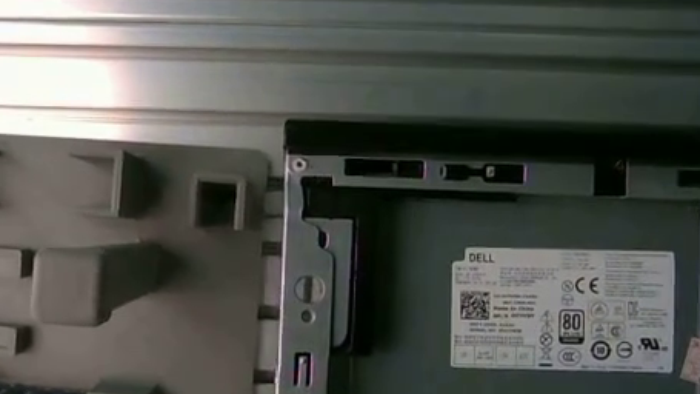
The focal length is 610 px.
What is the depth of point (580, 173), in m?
0.204
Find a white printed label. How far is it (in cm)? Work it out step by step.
Location: (533, 310)
Edge pixels: (453, 307), (673, 312)
Size in pixels = sqrt((673 - 453)^2 + (312 - 307)^2) = 220 px
Real size: about 7.7 cm
Depth = focal length * real size / size in pixels = 610 * 7.7 / 220 = 21.4 cm
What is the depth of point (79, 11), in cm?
38.6
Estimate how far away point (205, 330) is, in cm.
37.4
